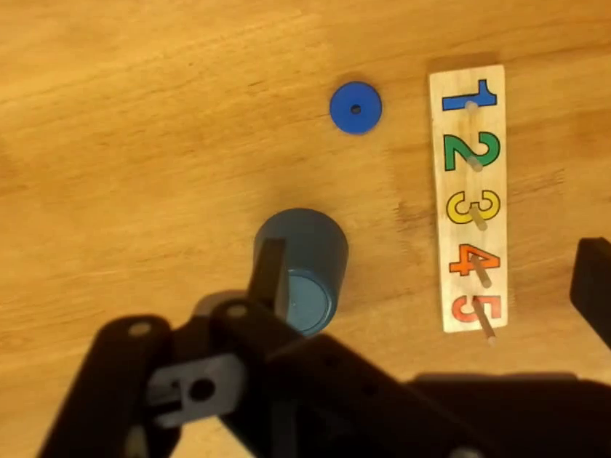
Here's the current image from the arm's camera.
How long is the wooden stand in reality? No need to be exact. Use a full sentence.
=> The longest visible dimension of the wooden stand is 9 in.
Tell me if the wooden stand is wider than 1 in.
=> Yes.
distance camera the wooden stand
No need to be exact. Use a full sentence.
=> The wooden stand is at a depth of 16 in.
